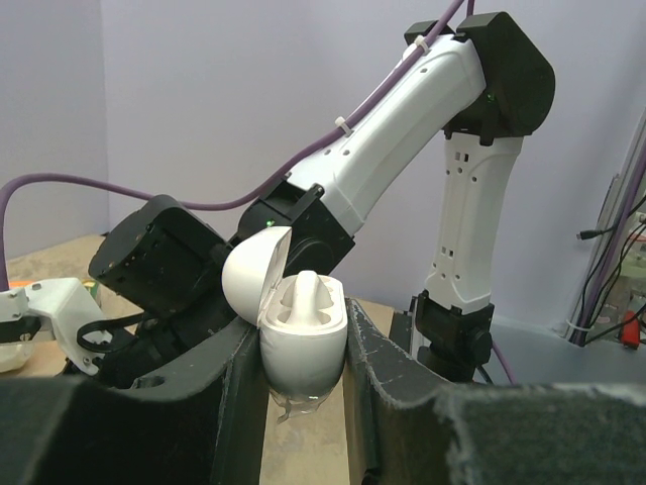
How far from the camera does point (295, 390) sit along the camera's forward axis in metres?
0.103

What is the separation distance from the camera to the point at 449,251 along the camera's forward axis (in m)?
0.434

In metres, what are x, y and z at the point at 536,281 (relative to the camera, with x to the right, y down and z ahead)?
(0.388, 0.067, 0.733)

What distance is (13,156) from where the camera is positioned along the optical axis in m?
0.687

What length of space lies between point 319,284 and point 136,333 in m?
0.227

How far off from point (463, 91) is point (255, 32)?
1.815ft

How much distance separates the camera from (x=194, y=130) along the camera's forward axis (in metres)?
0.822

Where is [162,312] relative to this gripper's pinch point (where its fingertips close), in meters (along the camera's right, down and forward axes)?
(-0.101, 0.019, 0.106)

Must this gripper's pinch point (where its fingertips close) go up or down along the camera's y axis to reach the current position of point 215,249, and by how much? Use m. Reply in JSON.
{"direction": "up", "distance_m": 0.022}

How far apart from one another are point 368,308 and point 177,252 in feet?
1.798

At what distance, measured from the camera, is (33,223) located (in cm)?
75.1

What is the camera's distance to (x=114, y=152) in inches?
34.87

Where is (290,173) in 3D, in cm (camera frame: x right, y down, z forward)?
(-3.1, -5.8, 31.5)

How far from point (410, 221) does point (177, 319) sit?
22.17 inches

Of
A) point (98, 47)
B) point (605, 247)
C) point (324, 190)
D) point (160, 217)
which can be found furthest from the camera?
point (98, 47)

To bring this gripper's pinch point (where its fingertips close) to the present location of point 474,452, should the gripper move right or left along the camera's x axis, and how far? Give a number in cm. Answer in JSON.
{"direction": "right", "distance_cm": 1.9}

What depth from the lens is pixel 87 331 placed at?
272 mm

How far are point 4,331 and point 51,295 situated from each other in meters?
0.033

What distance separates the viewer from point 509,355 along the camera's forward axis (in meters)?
0.646

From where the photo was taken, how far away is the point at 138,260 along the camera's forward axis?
231mm

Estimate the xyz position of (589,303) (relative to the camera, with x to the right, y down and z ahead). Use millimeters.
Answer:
(462, 103, 690)

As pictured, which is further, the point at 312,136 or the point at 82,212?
the point at 82,212

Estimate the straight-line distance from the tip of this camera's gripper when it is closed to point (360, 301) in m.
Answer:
0.646

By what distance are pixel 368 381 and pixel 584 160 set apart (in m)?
0.740

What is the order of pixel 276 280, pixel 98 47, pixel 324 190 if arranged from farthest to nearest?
pixel 98 47 > pixel 324 190 > pixel 276 280

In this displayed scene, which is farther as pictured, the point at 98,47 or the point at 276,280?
the point at 98,47

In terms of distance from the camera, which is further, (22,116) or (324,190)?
(22,116)
